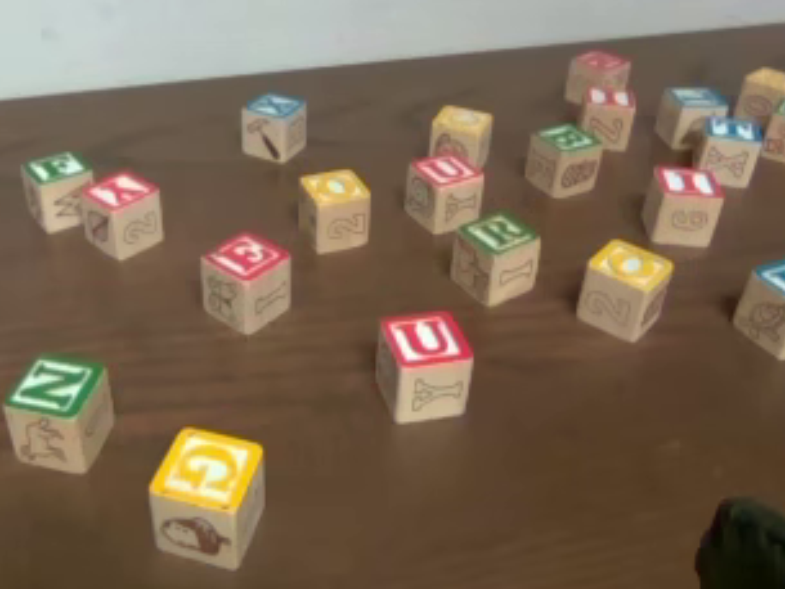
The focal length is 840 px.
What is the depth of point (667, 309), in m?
0.395
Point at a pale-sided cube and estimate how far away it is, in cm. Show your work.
Location: (212, 477)
Edges: (191, 559), (222, 435)
Size in pixels = √((222 - 191)² + (559 - 435)²) = 128 px
Physical size ≈ 4.2 cm
Depth = focal length · physical size / size in pixels = 840 · 4.2 / 128 = 27.6 cm
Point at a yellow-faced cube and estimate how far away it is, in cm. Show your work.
Location: (629, 273)
Edges: (607, 330), (640, 247)
Size in pixels = √((640 - 607)² + (330 - 247)²) = 89 px
Physical size ≈ 4.1 cm
Depth = focal length · physical size / size in pixels = 840 · 4.1 / 89 = 38.7 cm
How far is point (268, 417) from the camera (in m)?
0.335
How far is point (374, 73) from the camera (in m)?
0.636
